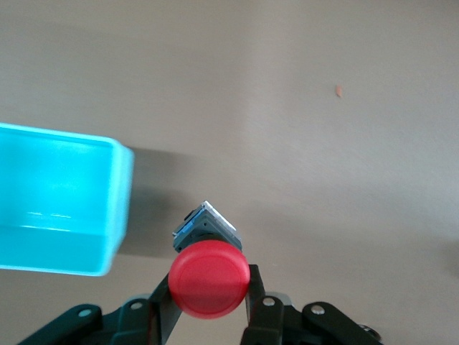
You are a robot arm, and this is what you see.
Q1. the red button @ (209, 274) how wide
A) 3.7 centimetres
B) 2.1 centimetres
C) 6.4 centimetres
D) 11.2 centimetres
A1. A

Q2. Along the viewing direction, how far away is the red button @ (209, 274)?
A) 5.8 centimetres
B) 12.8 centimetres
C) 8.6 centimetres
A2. B

